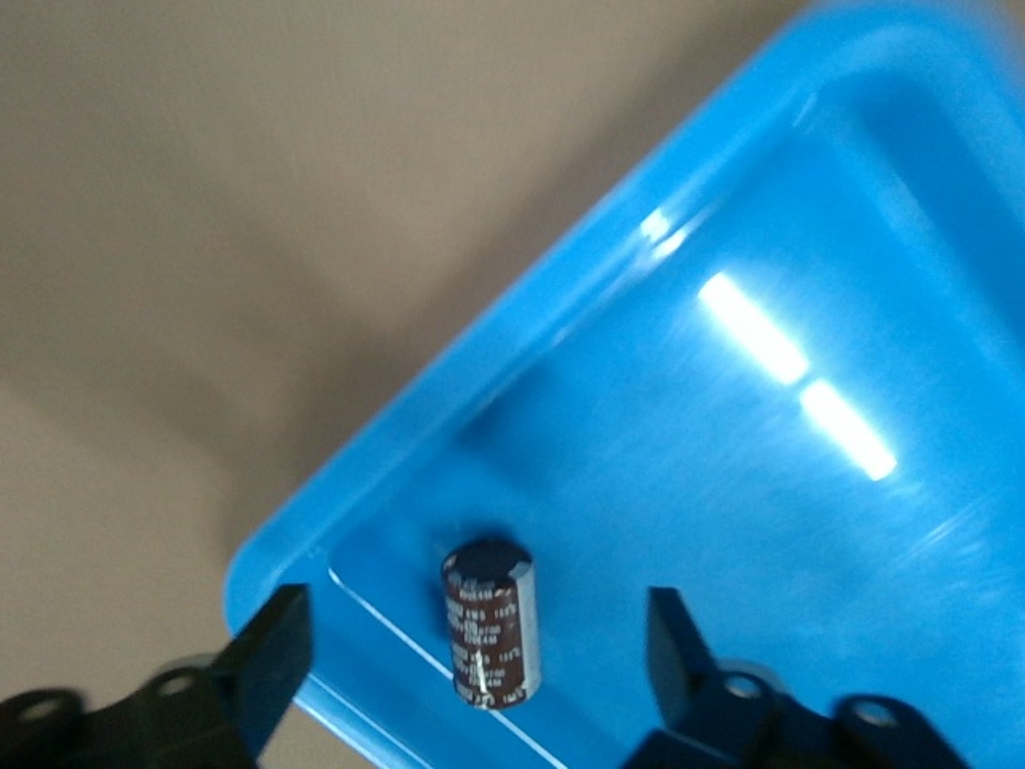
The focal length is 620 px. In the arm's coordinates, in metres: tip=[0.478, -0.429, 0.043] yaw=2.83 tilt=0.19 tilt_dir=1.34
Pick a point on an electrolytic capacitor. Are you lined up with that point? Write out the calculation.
Electrolytic capacitor: pixel (489, 624)
Going straight down, the gripper lands at: (484, 546)
Error right in the picture ≈ 0.002 m
Error up in the picture ≈ -0.018 m
Picture right, in the arm's axes = (cos(yaw), sin(yaw)) = (cos(2.83), sin(2.83)) = (-0.952, 0.307)
Picture up, in the arm's axes = (-sin(yaw), cos(yaw)) = (-0.307, -0.952)
Move = error right · picture right + error up · picture up = 0.002 · (-0.952, 0.307) + (-0.018) · (-0.307, -0.952) = (0.004, 0.018) m
Target = tip + move = (0.478, -0.429) + (0.004, 0.018) = (0.482, -0.411) m
Distance to move = √(0.004² + 0.018²) = 0.018 m
Lined up (within 0.02 m)? 0.018 < 0.02, so yes
